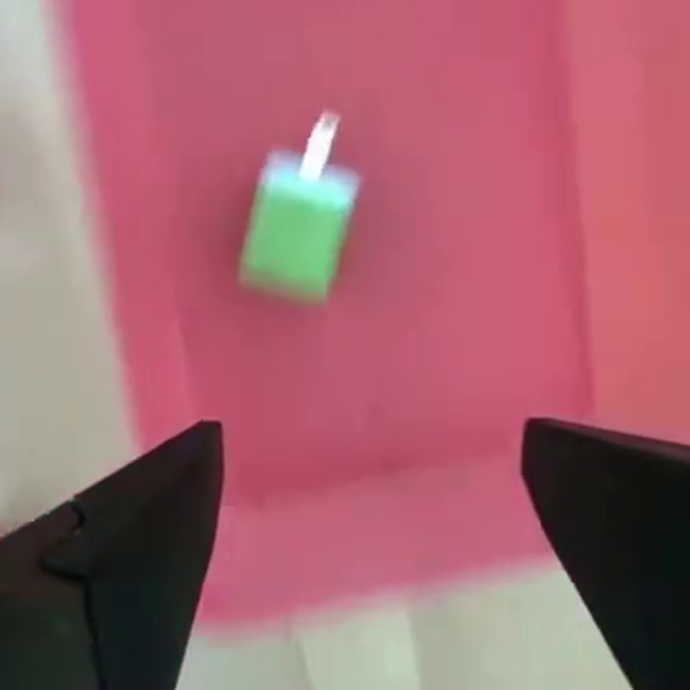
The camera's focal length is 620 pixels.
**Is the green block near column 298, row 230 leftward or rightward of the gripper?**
Left

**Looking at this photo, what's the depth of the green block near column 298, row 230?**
Roughly 20.2 cm

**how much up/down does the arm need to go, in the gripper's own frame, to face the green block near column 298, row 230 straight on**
Up: 2.0 cm

